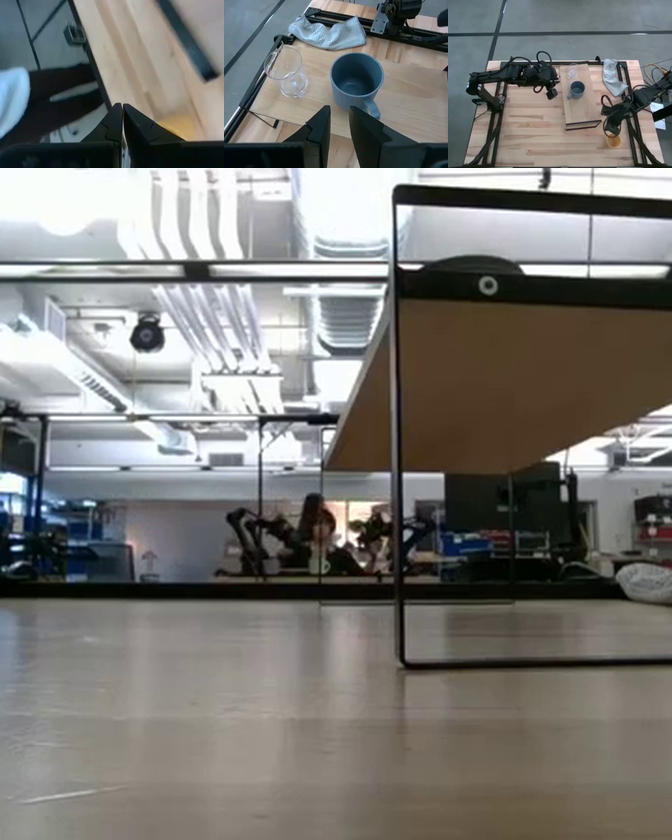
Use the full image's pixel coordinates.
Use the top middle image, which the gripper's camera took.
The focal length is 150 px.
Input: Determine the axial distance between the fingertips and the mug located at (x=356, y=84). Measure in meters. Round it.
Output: 0.21 meters
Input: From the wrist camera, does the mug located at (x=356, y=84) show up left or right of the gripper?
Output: right
